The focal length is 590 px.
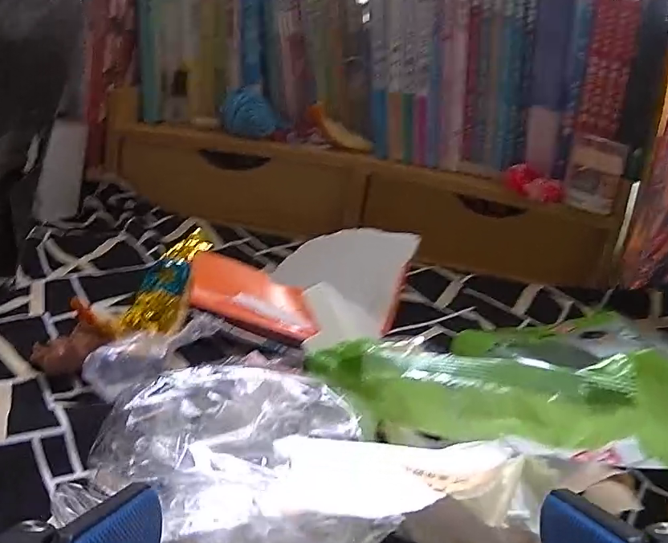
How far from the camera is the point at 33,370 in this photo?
0.281 metres

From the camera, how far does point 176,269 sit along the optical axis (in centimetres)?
32.9

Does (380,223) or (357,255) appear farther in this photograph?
(380,223)

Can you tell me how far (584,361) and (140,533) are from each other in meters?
0.287

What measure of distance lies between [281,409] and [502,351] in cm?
16.4

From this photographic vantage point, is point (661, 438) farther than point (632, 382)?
Yes

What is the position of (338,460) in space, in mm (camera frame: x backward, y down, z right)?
(-193, 63, 1)

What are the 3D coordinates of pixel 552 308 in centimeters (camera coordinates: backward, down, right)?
(-47.1, 2.7, 18.0)

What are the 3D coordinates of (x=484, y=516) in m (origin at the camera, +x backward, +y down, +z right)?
(-0.186, 0.082, 0.051)

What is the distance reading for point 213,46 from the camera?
22.21 inches

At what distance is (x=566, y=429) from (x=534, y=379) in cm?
2.2

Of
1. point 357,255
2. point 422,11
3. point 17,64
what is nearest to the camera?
point 17,64

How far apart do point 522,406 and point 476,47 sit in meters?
0.407

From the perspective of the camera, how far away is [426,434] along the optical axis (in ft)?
0.822

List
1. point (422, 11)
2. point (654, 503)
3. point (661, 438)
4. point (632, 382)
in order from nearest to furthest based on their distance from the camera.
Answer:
point (632, 382) < point (661, 438) < point (654, 503) < point (422, 11)

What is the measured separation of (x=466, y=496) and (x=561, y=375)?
0.170 feet

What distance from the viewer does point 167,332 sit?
318 millimetres

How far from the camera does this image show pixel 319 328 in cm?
31.6

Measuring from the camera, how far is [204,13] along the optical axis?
555 mm

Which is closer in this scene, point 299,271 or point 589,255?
point 299,271

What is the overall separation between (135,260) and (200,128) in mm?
174

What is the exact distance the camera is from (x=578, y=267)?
0.524 m

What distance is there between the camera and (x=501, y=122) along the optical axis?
537 millimetres
